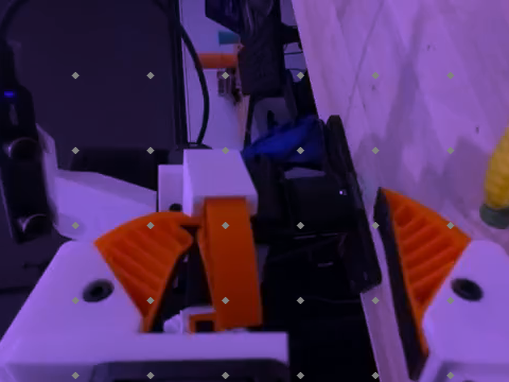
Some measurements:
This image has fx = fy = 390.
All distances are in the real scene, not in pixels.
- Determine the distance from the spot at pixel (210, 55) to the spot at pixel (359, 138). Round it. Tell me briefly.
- Close to 210 cm.
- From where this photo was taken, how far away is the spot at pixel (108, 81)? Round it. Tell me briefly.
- Approximately 261 cm.
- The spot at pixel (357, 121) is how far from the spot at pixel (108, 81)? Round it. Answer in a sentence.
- It's about 255 cm.
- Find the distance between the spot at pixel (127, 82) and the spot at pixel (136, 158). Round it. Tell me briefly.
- Approximately 250 cm.
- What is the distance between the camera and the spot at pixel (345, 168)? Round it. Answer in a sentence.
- The depth is 42 cm.
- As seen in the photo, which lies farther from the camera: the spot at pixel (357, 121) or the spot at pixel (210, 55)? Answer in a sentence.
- It would be the spot at pixel (210, 55).
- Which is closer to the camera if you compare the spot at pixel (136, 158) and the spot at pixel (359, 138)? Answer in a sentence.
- It's the spot at pixel (136, 158).
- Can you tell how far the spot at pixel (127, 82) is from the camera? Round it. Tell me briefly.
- About 262 cm.
